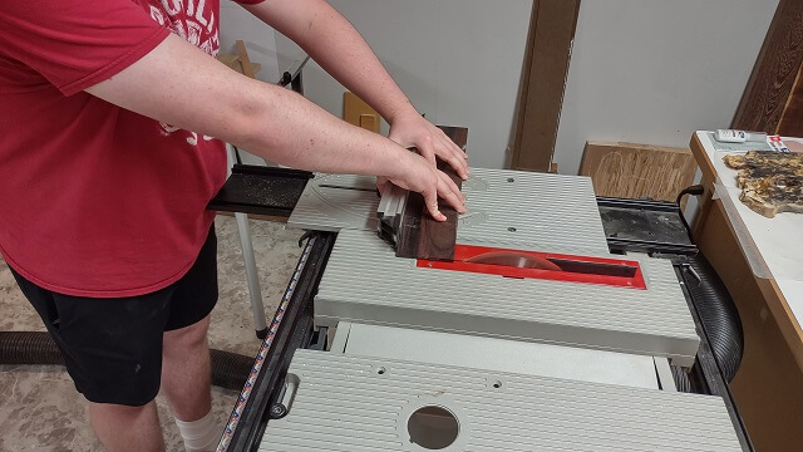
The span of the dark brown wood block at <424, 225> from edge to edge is 0.09 m.
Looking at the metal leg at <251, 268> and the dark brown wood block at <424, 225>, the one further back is the metal leg.
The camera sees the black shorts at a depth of 1.47 m.
